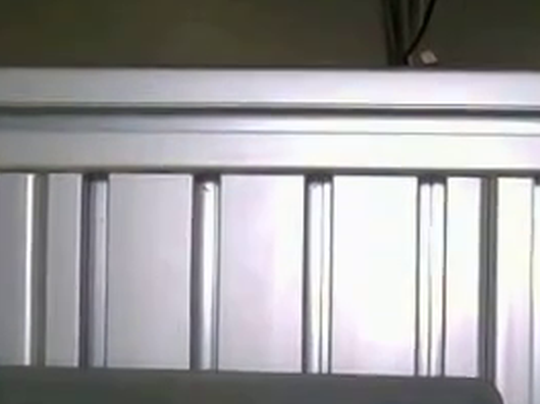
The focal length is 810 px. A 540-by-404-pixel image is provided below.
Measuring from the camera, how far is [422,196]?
280 mm

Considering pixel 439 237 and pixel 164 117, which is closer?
pixel 439 237

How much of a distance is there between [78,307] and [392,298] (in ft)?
0.359

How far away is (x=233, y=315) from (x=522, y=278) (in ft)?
0.332

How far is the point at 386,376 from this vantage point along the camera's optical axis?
264 mm

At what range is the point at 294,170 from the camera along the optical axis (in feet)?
0.943

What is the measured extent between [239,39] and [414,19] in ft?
2.167

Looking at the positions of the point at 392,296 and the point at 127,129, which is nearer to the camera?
the point at 392,296

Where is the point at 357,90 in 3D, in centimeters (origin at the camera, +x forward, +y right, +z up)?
(28.8, 3.1, 3.8)

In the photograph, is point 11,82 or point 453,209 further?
point 11,82

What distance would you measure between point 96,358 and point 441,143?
142 millimetres

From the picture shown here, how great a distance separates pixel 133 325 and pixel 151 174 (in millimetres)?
53

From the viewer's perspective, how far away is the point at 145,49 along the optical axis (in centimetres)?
120.5

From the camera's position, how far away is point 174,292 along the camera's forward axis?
0.287 metres

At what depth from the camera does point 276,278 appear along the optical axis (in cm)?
28.2

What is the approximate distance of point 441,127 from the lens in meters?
0.283

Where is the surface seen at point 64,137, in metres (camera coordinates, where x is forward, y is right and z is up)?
(0.303, -0.071, 0.021)

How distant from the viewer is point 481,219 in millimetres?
274

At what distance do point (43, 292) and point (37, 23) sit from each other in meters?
1.016

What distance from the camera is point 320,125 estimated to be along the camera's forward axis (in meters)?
0.289

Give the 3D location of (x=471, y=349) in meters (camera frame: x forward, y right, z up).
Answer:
(0.266, 0.069, -0.050)
